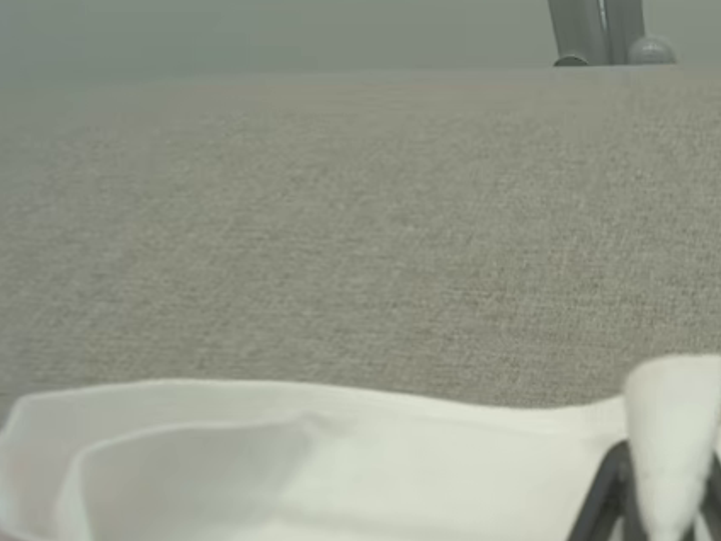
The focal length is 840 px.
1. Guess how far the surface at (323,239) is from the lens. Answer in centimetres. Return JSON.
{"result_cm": 28.8}
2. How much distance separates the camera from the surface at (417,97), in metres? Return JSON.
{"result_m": 0.373}
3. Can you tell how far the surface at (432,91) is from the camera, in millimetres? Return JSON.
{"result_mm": 377}
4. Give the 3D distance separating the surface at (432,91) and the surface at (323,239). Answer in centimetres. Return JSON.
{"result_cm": 11.9}
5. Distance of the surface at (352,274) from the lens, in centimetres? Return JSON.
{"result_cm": 26.7}
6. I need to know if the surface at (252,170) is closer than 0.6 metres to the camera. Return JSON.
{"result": true}
